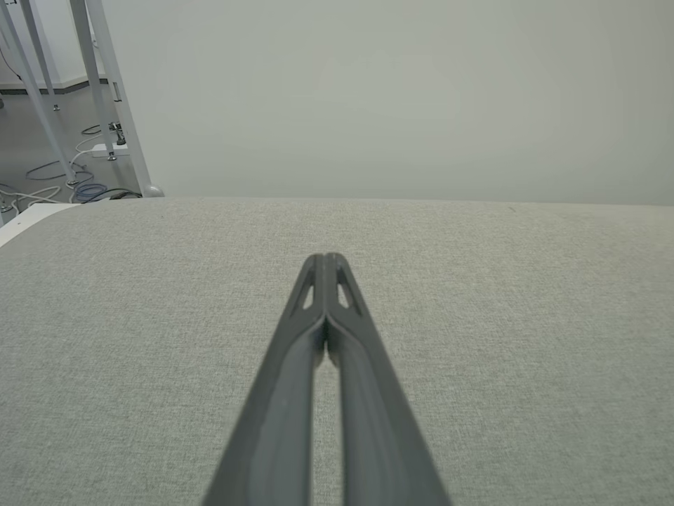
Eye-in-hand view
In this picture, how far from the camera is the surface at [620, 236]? 41.1 centimetres
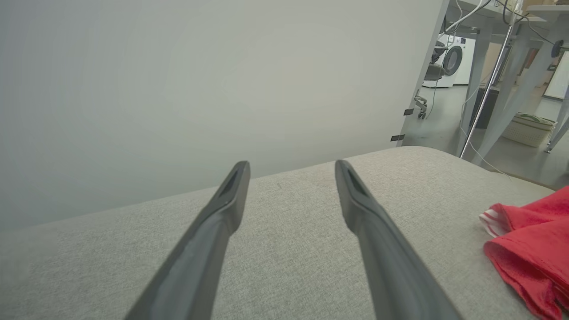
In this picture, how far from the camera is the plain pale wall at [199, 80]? 44.0 centimetres
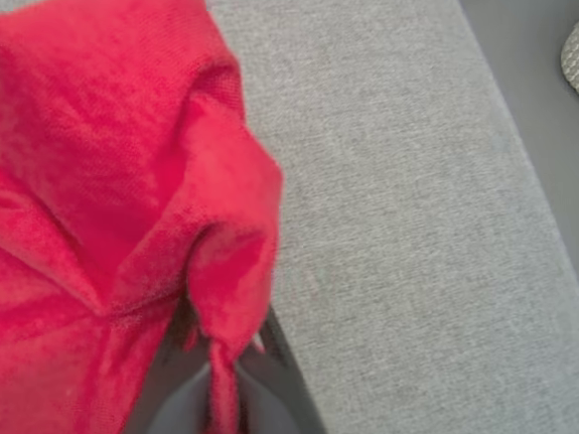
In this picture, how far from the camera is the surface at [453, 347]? 18.2 centimetres
